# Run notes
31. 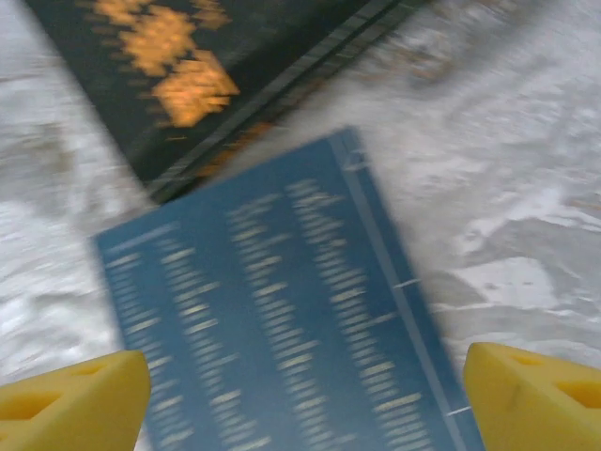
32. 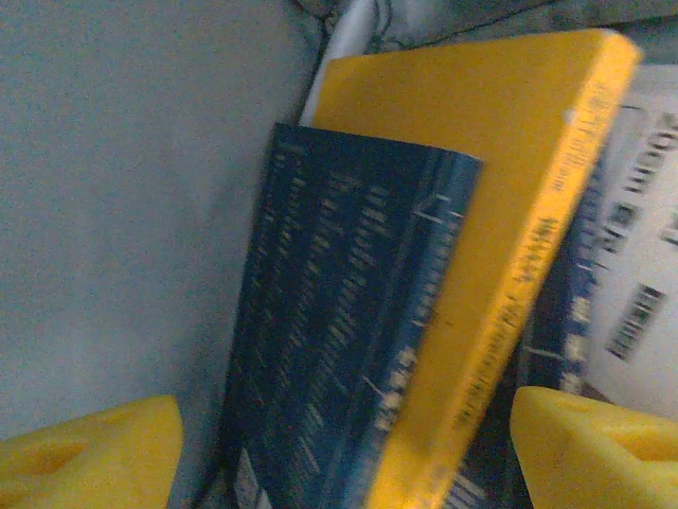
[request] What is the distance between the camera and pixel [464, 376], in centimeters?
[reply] Around 10.2 cm.
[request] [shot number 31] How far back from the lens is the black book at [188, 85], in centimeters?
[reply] Around 15.8 cm.
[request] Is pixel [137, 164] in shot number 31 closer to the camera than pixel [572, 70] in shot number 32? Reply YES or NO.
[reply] NO.
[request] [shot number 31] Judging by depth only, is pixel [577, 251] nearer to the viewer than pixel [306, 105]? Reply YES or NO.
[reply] YES.
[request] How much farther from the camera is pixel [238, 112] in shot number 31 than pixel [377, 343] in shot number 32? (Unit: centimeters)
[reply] 4.1 cm.
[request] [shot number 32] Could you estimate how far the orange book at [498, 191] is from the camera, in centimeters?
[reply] Around 9.9 cm.
